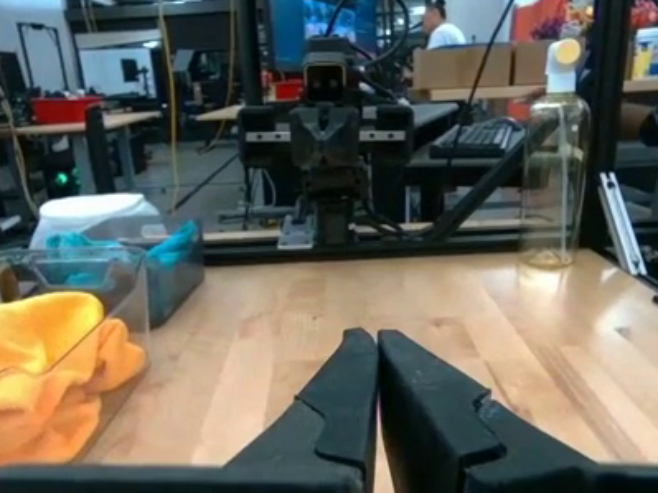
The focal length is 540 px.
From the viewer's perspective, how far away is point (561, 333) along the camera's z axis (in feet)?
1.686

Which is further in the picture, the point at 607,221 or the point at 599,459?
the point at 607,221

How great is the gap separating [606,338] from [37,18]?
595.3 centimetres

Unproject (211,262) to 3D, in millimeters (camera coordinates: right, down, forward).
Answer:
(-168, 24, 766)

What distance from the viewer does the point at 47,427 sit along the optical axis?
1.158ft

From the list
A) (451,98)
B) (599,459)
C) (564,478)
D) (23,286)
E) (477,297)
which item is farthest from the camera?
(451,98)

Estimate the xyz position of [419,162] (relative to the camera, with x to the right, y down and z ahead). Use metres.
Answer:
(0.192, -0.178, 1.148)

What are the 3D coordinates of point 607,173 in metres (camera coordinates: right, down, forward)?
(0.372, -0.097, 0.719)

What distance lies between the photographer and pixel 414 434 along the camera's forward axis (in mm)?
79

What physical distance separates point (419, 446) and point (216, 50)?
5.549m

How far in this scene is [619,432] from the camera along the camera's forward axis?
364 mm

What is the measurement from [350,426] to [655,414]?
40.6 cm

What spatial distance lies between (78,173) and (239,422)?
193.74 inches

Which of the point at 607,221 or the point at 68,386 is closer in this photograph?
the point at 68,386

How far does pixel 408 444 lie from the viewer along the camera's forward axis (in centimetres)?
8.4

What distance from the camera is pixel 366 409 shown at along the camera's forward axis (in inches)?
2.83

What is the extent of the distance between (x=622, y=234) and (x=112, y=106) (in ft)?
16.994

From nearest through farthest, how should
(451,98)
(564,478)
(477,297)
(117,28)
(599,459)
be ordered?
(564,478) → (599,459) → (477,297) → (451,98) → (117,28)

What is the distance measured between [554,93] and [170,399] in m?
0.562

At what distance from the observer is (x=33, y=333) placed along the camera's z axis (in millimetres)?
368

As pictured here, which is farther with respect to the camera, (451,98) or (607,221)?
(451,98)

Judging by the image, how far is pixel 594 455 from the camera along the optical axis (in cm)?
34.3

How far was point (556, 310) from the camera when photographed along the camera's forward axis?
56.4 cm
